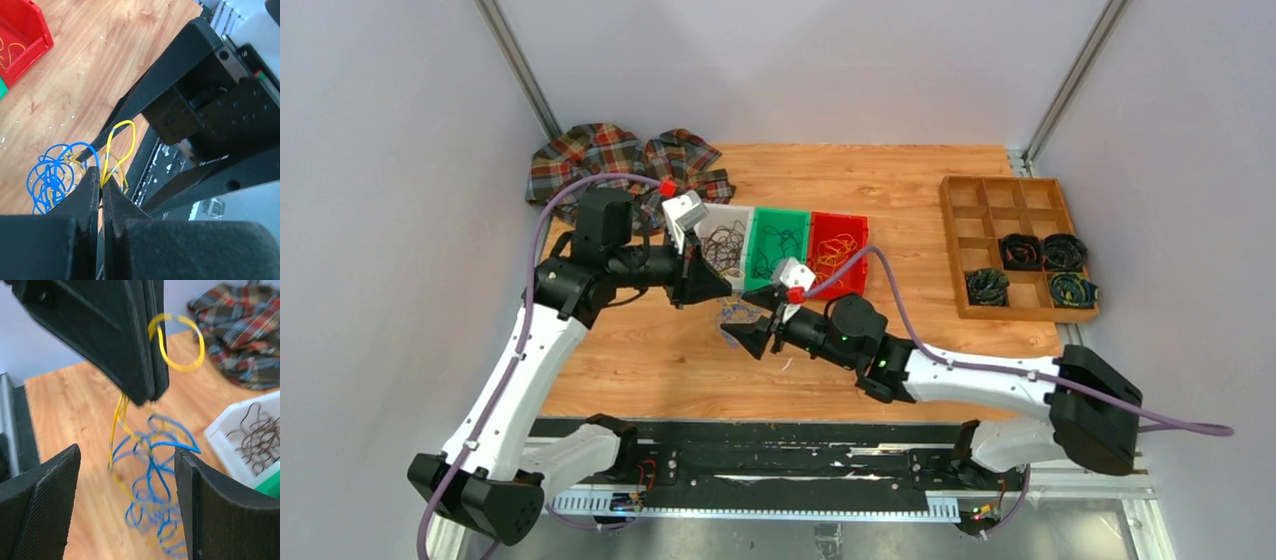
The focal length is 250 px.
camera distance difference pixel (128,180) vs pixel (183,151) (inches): 10
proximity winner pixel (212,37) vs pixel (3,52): pixel (212,37)
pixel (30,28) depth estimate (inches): 16
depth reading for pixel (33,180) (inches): 15
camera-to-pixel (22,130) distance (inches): 15
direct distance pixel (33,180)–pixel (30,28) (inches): 10
